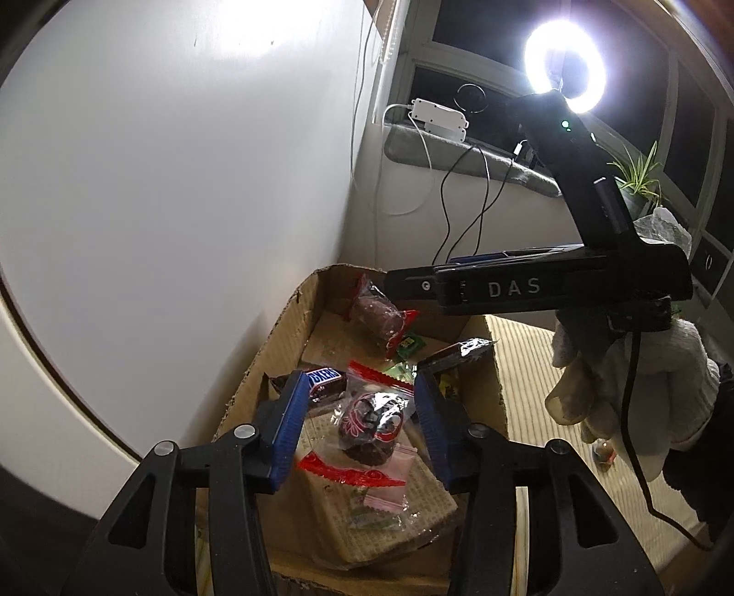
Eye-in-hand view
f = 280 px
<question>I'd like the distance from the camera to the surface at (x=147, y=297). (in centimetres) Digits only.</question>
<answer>9.6</answer>
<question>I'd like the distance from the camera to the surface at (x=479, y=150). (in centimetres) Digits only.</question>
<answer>49.9</answer>
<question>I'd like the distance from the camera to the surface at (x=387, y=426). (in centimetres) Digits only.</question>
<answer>14.2</answer>
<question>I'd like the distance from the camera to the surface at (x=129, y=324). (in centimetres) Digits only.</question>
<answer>8.6</answer>
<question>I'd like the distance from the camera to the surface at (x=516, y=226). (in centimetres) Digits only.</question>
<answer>56.9</answer>
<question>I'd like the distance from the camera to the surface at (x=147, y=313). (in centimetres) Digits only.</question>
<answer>9.8</answer>
